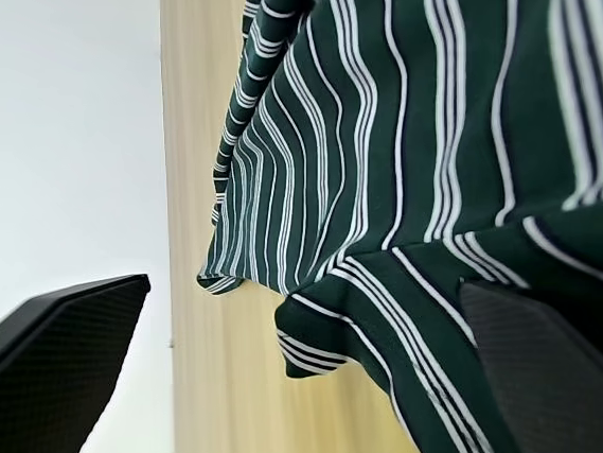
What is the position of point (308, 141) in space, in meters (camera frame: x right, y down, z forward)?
(0.003, -0.037, 0.145)

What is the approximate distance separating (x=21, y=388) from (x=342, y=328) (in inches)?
3.45

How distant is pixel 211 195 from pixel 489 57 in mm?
326

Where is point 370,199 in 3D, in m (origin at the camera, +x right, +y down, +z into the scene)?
(0.023, -0.009, 0.107)

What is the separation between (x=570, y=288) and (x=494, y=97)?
49 mm

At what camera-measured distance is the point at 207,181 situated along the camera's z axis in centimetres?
39.2

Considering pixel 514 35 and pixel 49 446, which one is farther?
pixel 514 35

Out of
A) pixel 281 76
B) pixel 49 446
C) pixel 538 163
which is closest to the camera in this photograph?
pixel 49 446

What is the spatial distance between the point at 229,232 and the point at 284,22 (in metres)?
0.159

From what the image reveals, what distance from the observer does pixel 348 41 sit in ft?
0.413

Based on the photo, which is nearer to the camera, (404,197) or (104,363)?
(104,363)

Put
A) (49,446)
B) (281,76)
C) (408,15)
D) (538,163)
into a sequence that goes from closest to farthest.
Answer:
(49,446), (538,163), (408,15), (281,76)

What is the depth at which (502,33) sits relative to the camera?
0.300 feet

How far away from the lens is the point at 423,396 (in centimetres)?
8.6

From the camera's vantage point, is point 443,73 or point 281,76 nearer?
point 443,73

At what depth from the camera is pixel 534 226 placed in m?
0.065

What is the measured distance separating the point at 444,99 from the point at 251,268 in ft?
0.585

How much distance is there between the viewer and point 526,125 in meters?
0.084

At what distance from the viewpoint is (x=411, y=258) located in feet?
0.293

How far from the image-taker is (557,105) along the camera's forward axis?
0.081m

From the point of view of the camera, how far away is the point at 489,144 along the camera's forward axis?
0.264 ft

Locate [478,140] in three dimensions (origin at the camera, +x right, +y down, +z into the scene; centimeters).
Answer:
(4.1, -2.0, 7.8)

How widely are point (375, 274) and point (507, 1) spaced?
8.1 centimetres
